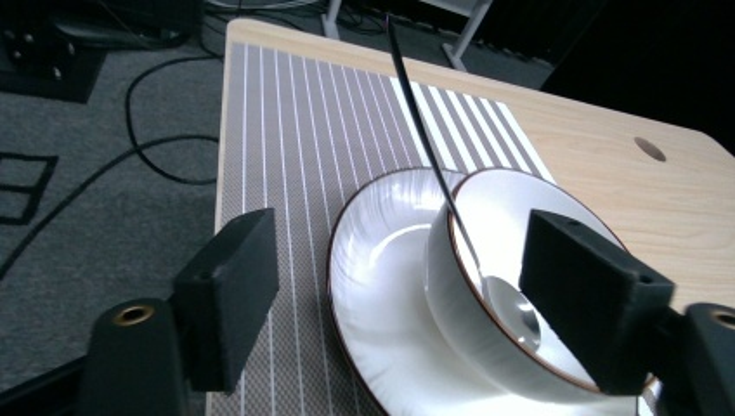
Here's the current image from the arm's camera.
Operator: Let me know the depth of the surface at <642, 167>.
[A] 77.2 centimeters
[B] 46.6 centimeters
[C] 128.0 centimeters
[D] 28.1 centimeters
Robot: B
Operator: Tell me if the surface at <331, 390> is beyond 9.4 centimeters from the camera.
[A] No
[B] Yes
Robot: B
Operator: How far into the scene is the surface at <212, 66>, counting from the camera?
[A] 137.8 centimeters
[B] 552.1 centimeters
[C] 1105.1 centimeters
[D] 275.8 centimeters
Robot: A
Operator: Checking: how far is the surface at <569, 28> from my camera right now?
[A] 899.8 centimeters
[B] 473.6 centimeters
[C] 249.2 centimeters
[D] 131.2 centimeters
Robot: C
Operator: distance from camera to the surface at <302, 293>?
[A] 20.1 centimeters
[B] 11.3 centimeters
Robot: A
Operator: In this picture, how far from the camera is the surface at <321, 279>?
[A] 4.6 centimeters
[B] 9.8 centimeters
[C] 2.2 centimeters
[D] 21.0 centimeters
Robot: D
Operator: The surface at <217, 323> is how far from the camera?
[A] 3.3 centimeters
[B] 6.5 centimeters
Robot: B
